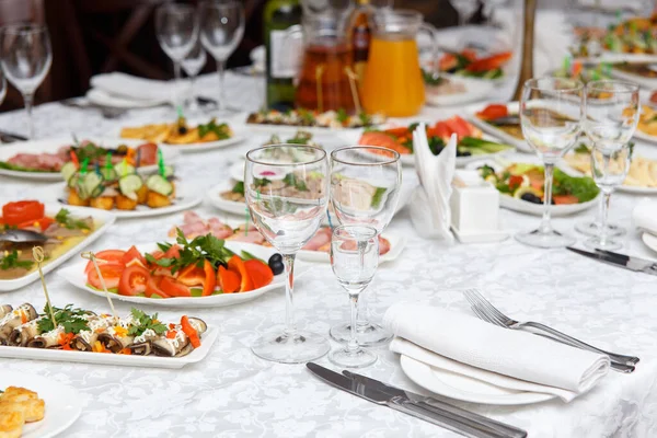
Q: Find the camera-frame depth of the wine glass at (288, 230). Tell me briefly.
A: About 121 cm from the camera.
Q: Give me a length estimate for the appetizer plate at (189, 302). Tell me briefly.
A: 23 cm, roughly.
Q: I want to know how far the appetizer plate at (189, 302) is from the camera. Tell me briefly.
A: 134 cm from the camera.
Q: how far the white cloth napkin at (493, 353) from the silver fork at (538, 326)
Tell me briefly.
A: ~10 cm
